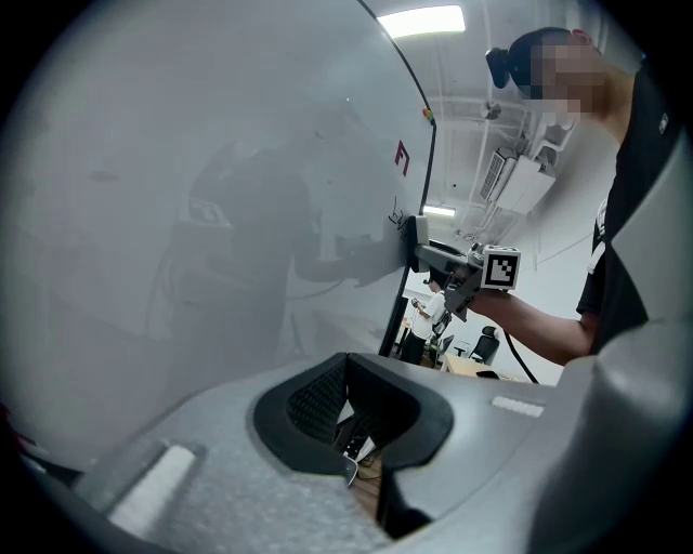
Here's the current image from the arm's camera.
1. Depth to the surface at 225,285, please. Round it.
11 centimeters
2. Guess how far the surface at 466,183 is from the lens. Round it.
211 centimeters
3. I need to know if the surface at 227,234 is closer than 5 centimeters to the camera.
Nope
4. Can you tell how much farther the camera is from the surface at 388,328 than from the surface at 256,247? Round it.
24 centimeters
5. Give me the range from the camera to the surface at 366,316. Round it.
28 centimeters
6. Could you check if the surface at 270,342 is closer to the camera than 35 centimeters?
Yep
